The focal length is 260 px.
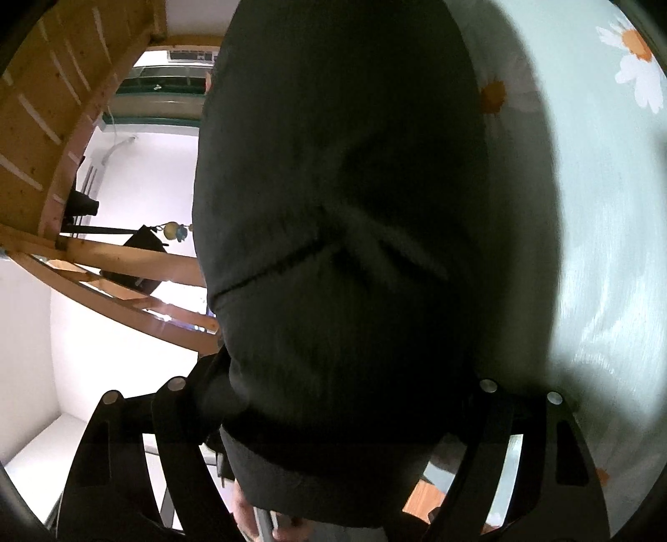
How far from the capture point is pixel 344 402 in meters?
0.059

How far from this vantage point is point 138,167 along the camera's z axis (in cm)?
179.8

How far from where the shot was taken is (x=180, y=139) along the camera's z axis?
1907 millimetres

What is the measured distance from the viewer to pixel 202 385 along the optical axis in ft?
0.231

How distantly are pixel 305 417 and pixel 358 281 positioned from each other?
39 mm

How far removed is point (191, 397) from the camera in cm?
6.6

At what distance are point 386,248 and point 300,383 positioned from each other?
41 mm

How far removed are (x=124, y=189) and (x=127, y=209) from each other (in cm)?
23.2

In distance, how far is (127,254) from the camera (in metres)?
0.660

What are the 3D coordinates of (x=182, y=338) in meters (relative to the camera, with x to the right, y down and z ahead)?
(-0.324, 0.149, 0.474)

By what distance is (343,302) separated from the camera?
6.0cm

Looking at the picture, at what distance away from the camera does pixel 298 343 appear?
6.3 centimetres

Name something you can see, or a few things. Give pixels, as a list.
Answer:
- sheet (605, 234)
- garment (346, 209)

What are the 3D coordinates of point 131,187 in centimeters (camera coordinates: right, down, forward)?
(-190.2, -77.2, 178.8)
